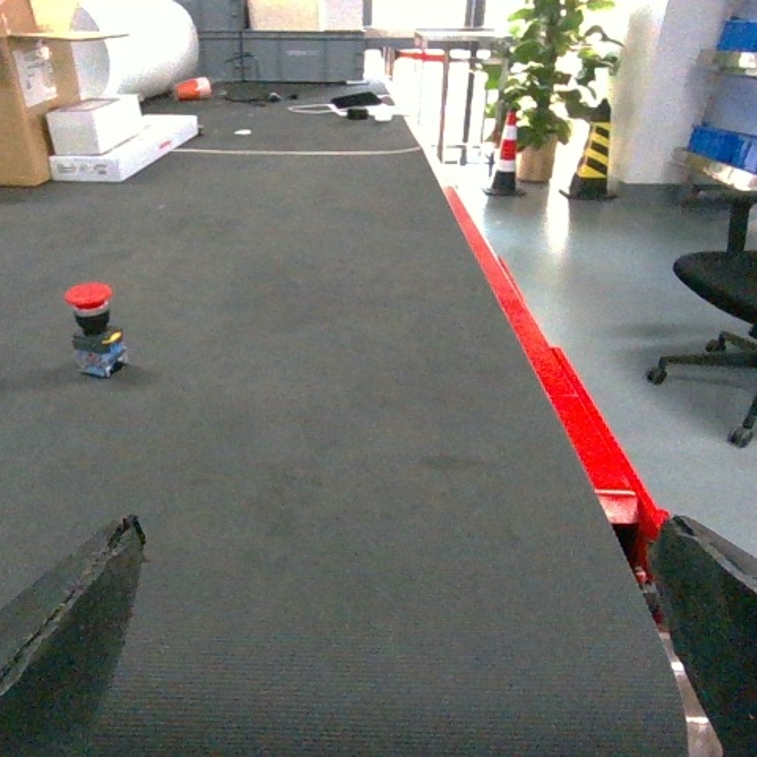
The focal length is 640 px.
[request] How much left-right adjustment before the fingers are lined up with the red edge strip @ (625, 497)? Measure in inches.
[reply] Right: 7.5 in.
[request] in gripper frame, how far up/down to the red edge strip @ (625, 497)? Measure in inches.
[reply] Down: 8.6 in.
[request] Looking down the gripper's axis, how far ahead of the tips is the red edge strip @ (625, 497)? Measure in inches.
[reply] About 10.8 in.
